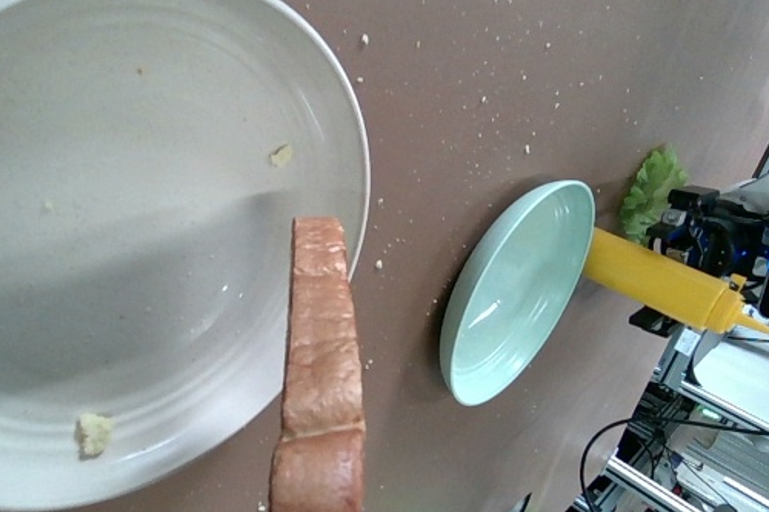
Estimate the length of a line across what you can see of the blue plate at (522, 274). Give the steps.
True size ≈ 19.3 cm
Edges: (458, 398), (567, 181)
Size in pixels = √((567 − 458)² + (398 − 181)²) = 243 px
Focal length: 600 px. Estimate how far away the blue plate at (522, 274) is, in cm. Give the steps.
Distance from the camera = focal length × true size / size in pixels = 600 × 19.3 / 243 = 47.7 cm
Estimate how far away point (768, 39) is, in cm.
82.1
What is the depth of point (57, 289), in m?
0.21
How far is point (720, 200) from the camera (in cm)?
57.5
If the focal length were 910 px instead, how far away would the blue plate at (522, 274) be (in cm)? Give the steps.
Distance from the camera = focal length × true size / size in pixels = 910 × 19.3 / 243 = 72.3 cm
